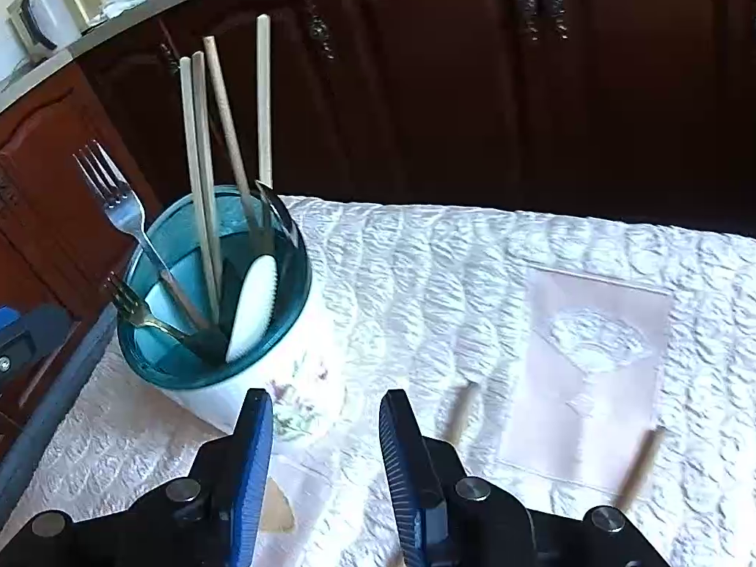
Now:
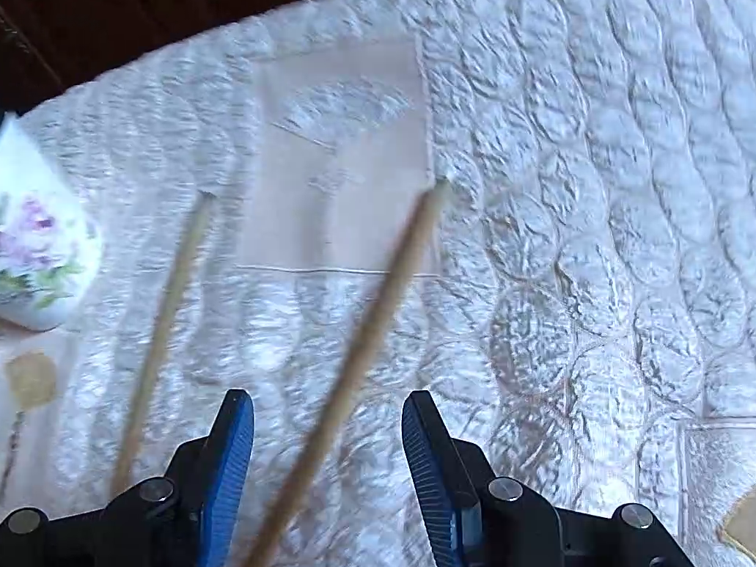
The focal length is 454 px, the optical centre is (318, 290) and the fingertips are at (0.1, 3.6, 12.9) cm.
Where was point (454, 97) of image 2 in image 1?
[682, 356]
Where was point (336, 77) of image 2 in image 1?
[600, 310]
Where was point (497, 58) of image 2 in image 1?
[718, 329]
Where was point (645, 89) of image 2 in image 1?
out of view
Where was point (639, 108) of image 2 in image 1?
out of view
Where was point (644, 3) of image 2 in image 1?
out of view
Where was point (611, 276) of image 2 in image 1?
[747, 515]
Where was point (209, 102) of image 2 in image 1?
[481, 290]
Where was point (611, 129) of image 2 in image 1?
out of view
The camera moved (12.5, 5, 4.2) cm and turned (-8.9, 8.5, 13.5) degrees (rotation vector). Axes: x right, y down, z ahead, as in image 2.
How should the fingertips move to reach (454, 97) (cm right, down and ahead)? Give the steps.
Same point in image 1: (682, 356)
Lens distortion: too large to triangulate
Depth ~ 19.9 cm
Right of the camera ~ 6.6 cm
Down from the camera ~ -9.3 cm
Offset = (right, down, depth) - fingertips = (6.6, -9.3, 19.9) - (0.1, 3.6, 12.9) = (6.5, -12.9, 7.0) cm
Between the fingers? no
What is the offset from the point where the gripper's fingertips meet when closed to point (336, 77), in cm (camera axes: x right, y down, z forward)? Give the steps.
Same point in image 1: (600, 310)
Lens distortion: too large to triangulate
Depth ~ 22.4 cm
Right of the camera ~ 1.0 cm
Down from the camera ~ -11.4 cm
Offset = (right, down, depth) - fingertips = (1.0, -11.4, 22.4) - (0.1, 3.6, 12.9) = (0.9, -15.0, 9.5) cm
Between the fingers? no
